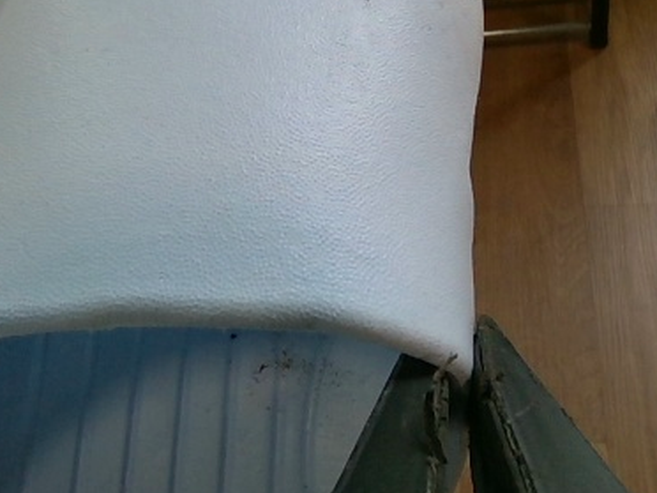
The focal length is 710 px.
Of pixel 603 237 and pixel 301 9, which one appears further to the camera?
pixel 603 237

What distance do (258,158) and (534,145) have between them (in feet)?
1.985

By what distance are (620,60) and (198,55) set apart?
2.211ft

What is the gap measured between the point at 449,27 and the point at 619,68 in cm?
63.8

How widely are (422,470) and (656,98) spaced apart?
66.3 cm

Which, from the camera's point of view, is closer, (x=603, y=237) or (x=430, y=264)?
(x=430, y=264)

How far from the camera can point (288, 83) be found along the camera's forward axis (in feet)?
0.304

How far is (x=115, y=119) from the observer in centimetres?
9.3

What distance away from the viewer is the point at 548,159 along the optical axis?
0.638 meters

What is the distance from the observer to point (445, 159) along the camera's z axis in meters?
0.099

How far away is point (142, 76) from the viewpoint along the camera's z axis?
9.6 centimetres

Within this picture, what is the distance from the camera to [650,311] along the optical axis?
54.3cm

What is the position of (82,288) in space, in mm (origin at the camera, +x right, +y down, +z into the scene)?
(-27, 4, 81)

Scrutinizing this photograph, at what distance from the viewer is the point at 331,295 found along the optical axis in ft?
0.263

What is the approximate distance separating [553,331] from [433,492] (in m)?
0.523

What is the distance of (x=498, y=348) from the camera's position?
8.4cm

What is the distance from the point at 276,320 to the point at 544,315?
52.3 cm

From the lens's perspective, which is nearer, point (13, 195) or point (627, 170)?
point (13, 195)

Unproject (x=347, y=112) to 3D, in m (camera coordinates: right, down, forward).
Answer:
(0.003, -0.018, 0.092)

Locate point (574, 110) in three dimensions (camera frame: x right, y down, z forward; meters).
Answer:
(0.239, -0.132, 0.656)

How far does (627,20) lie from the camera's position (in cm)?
69.6
